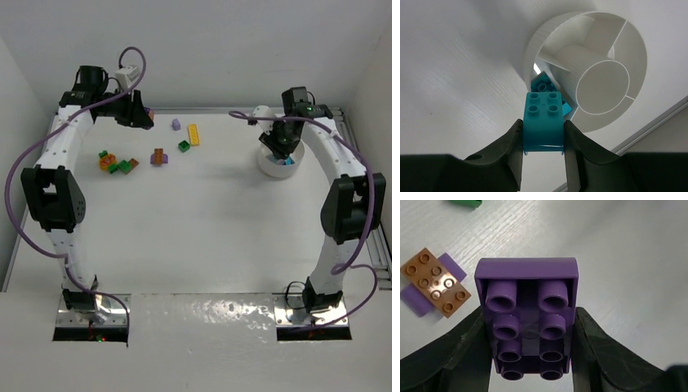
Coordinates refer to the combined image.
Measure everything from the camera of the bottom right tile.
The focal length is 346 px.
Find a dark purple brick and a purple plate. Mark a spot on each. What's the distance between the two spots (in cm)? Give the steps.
Dark purple brick: pixel (526, 311), depth: about 11.5 cm
Purple plate: pixel (418, 301), depth: about 32.8 cm
Gap across the image: about 11.5 cm
Depth gap = 32.8 - 11.5 = 21.3 cm
Straight-line distance = sqrt(gap across the image^2 + depth gap^2) = sqrt(11.5^2 + 21.3^2) = 24.2 cm
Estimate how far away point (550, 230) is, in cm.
40.4
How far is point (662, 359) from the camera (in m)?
0.46
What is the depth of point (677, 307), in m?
0.47
